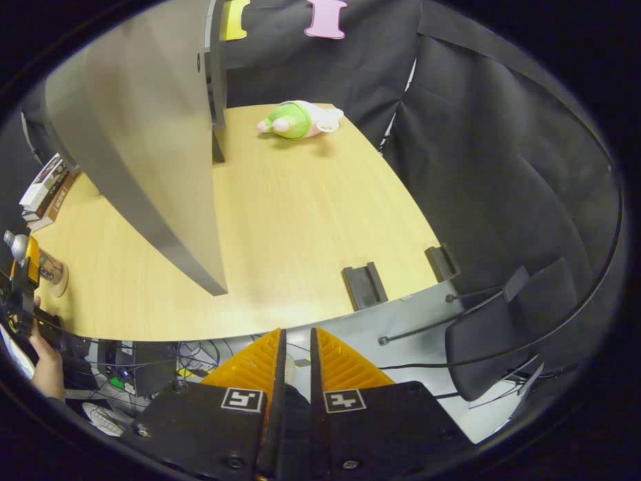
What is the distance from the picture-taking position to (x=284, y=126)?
0.468 m

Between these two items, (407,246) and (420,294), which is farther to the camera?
(420,294)

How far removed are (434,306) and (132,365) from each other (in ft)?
5.038

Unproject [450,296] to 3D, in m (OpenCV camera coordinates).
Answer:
(0.856, 0.401, 1.237)

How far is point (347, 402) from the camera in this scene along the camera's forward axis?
60 mm

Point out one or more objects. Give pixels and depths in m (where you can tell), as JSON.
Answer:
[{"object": "black chair", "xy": [490, 330]}, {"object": "green plush toy", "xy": [294, 120], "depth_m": 0.465}]

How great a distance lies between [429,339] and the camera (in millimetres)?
1102

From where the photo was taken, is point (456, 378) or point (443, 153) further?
point (443, 153)

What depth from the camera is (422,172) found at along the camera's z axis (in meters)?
1.133

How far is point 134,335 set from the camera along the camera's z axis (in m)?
0.231

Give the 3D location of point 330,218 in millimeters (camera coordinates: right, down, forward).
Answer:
(20, -47, 423)

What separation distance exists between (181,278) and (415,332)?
1.218 metres

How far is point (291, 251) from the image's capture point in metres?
0.371

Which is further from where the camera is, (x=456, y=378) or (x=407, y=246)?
(x=456, y=378)

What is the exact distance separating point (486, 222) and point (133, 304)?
4.306ft

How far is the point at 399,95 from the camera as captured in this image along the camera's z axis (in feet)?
2.916

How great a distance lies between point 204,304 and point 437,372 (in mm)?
1383

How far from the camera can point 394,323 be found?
1.129m
